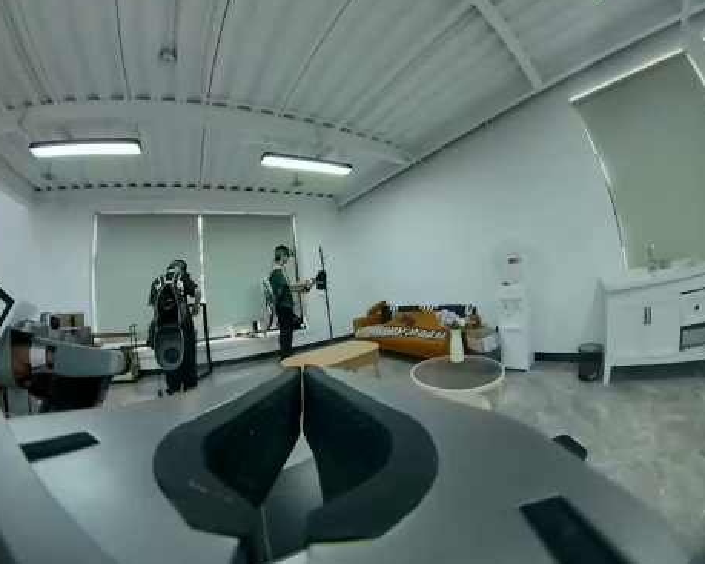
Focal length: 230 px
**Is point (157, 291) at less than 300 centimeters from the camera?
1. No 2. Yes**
2. Yes

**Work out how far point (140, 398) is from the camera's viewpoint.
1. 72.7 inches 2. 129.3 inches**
1. 72.7 inches

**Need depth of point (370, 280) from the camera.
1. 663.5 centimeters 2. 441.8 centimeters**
2. 441.8 centimeters

